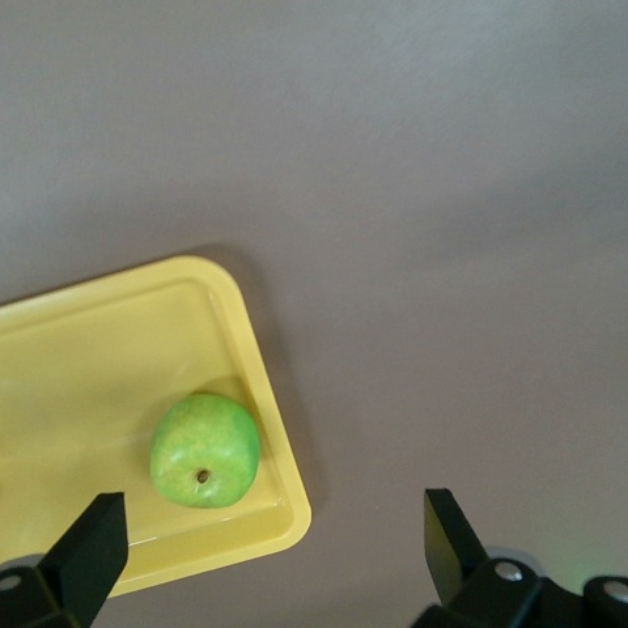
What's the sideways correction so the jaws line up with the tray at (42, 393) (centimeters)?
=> Around 19 cm left.
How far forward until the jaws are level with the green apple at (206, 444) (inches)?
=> Looks like 7 in.
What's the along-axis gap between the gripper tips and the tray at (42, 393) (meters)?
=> The tray at (42, 393): 0.22 m.
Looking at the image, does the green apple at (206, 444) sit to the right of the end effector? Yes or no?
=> No
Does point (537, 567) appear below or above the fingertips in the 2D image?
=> Point (537, 567) appears below the fingertips in the 2D image.
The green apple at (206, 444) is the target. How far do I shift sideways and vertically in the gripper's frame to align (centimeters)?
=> Move the gripper 6 cm left and 5 cm down.
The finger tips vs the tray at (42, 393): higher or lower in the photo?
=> The finger tips are lower in the photo.
